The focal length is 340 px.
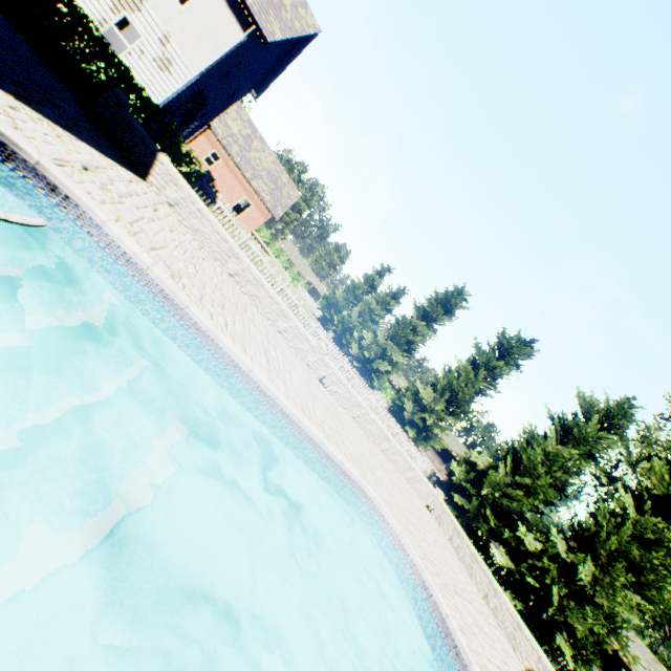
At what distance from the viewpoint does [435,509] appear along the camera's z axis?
1688cm

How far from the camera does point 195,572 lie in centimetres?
563

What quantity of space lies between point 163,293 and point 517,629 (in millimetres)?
16138

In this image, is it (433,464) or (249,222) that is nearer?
(249,222)

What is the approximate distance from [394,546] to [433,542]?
435cm

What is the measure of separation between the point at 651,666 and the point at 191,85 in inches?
1951

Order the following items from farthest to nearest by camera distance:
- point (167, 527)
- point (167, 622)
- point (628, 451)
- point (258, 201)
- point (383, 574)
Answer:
point (258, 201), point (628, 451), point (383, 574), point (167, 527), point (167, 622)

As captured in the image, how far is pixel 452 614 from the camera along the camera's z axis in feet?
25.7

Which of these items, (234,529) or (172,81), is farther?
(172,81)

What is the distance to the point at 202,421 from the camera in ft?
22.1

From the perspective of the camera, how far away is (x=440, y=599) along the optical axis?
302 inches

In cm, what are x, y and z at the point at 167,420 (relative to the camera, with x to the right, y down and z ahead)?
(-328, 166, 654)

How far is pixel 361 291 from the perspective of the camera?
4359cm

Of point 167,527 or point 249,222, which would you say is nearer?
point 167,527

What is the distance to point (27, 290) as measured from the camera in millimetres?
4676

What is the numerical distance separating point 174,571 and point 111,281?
472 centimetres

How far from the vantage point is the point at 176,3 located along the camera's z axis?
1409 cm

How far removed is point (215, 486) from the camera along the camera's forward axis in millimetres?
7434

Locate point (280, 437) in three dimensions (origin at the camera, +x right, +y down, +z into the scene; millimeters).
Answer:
(-1209, 2245, 7367)

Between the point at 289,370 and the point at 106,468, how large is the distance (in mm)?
5065

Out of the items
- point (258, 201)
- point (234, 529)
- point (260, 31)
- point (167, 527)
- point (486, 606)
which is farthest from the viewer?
point (258, 201)

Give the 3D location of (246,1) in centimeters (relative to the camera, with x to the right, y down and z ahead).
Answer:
(-382, -1440, 1447)

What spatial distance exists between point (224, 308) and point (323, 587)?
7.55 m
